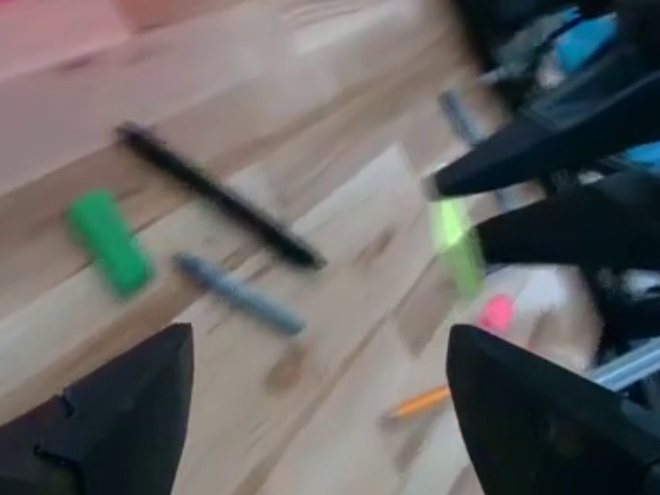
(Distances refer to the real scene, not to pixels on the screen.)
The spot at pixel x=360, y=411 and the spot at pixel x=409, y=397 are 51 millimetres apart.
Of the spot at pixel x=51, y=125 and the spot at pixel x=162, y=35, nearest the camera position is the spot at pixel x=51, y=125.
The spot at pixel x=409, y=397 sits 392 millimetres from the camera.
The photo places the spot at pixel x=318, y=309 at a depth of 348 millimetres.
